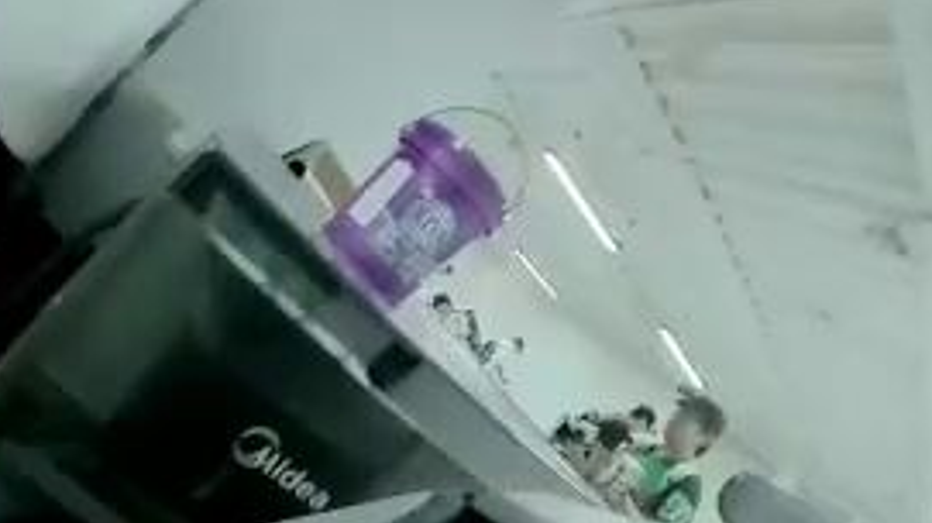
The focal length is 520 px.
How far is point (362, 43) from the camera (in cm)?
163.9
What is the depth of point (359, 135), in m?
1.749
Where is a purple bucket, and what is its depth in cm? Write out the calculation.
Location: (428, 201)
Opposite edges: (378, 170), (447, 260)
Span in pixels = √((447 - 378)² + (260 - 170)²) = 113 px
Real span ≈ 12.8 cm
Depth = focal length × real span / span in pixels = 520 × 12.8 / 113 = 58.9 cm
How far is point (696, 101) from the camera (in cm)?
263.4
